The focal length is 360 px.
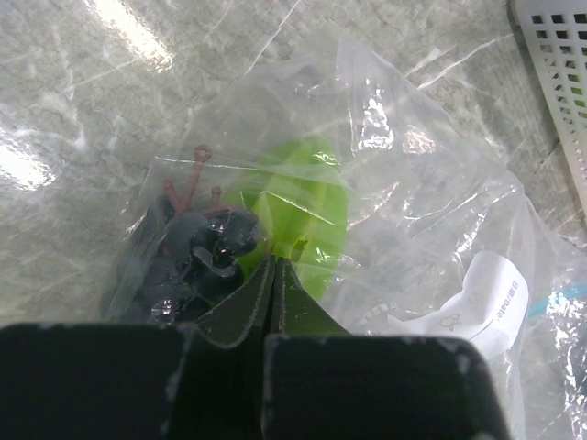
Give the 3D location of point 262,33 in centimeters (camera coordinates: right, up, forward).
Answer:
(-1.4, 8.8, 16.7)

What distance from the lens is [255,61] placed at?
169 millimetres

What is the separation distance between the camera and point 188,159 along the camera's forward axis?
0.553 ft

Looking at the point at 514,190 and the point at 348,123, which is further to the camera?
the point at 514,190

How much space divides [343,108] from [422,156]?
7.5 cm

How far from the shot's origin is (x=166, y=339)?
0.033m

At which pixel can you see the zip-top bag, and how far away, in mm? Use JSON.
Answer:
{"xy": [430, 192], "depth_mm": 255}

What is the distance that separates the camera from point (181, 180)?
170 millimetres

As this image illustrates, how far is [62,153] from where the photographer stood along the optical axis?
146 millimetres

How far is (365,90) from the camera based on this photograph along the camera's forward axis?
0.199 m

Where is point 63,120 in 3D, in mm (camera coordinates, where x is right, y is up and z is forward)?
(-92, 41, 143)

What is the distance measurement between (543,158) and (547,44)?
103mm

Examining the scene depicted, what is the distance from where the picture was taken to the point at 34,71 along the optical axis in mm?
135

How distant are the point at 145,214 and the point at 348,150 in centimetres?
11.4

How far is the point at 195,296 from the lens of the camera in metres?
0.146

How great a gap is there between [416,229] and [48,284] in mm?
224

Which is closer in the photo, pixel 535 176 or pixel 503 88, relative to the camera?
pixel 503 88
